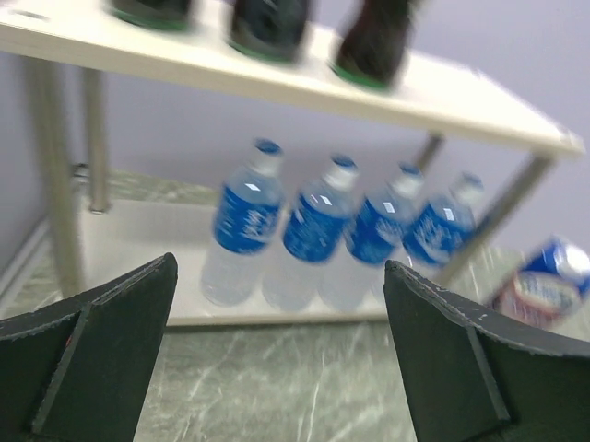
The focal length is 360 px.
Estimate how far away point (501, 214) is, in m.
0.425
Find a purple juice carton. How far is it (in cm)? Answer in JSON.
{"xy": [548, 289], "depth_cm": 43.0}
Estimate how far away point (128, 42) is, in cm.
21.8
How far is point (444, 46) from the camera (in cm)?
55.6
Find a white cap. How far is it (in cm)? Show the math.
Pixel: (341, 175)
Opposite edges: (334, 188), (348, 157)
Apparent size = √((348 − 334)² + (188 − 157)²) = 34 px
Actual size ≈ 3.4 cm
Depth = focal length × actual size ÷ apparent size = 360 × 3.4 ÷ 34 = 36.0 cm
